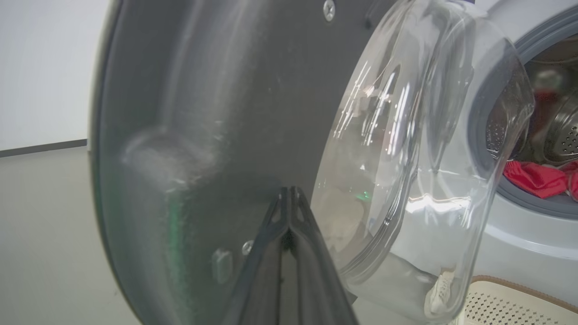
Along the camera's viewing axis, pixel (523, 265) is 393 mm out.
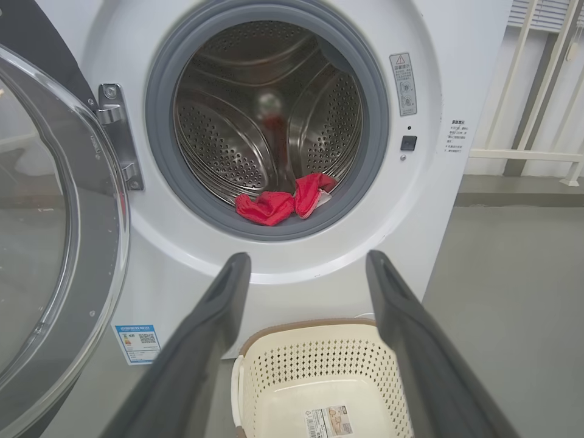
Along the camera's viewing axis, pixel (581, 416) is 492 mm out.
